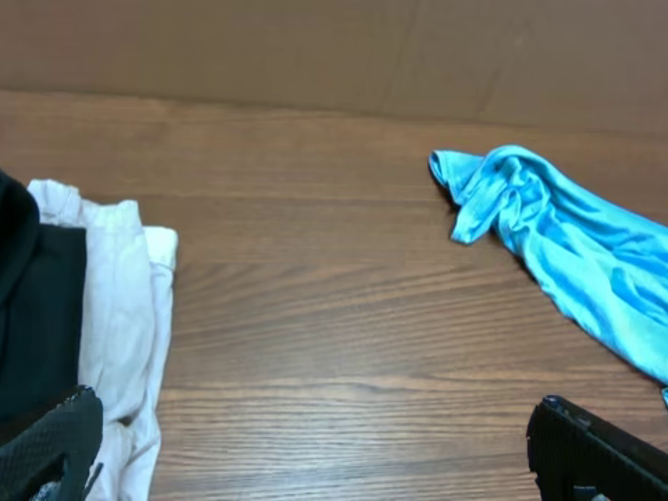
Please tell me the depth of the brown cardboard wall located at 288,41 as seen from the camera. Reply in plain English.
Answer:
The brown cardboard wall located at 288,41 sits 0.532m from the camera.
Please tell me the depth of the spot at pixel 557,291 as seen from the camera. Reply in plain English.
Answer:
The spot at pixel 557,291 sits 0.499m from the camera.
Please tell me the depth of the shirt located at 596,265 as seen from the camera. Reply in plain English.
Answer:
The shirt located at 596,265 sits 0.507m from the camera.
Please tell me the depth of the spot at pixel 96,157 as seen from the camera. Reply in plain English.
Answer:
The spot at pixel 96,157 sits 0.495m from the camera.
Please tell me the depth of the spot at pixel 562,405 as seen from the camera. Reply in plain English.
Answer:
The spot at pixel 562,405 sits 0.087m from the camera.
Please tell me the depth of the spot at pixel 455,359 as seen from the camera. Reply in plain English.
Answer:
The spot at pixel 455,359 sits 0.433m from the camera.
